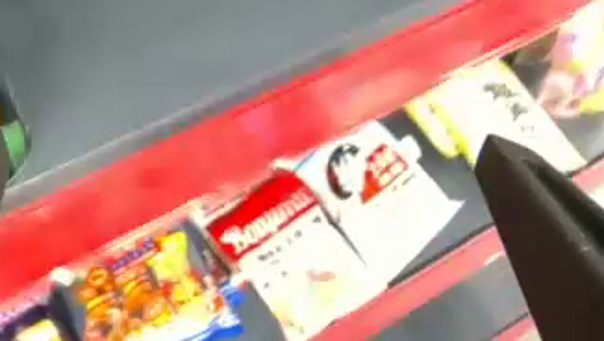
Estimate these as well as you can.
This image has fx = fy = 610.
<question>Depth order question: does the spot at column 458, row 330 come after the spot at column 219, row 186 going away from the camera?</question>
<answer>Yes.</answer>
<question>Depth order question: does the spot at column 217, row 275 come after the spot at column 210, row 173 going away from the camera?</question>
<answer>Yes.</answer>
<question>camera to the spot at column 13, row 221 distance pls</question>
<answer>~24.1 centimetres.</answer>
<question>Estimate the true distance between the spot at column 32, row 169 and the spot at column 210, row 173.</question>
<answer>~8.3 centimetres.</answer>
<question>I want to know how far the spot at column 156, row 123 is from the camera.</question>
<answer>~27.5 centimetres.</answer>
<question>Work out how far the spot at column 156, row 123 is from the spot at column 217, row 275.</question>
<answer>~41.6 centimetres.</answer>
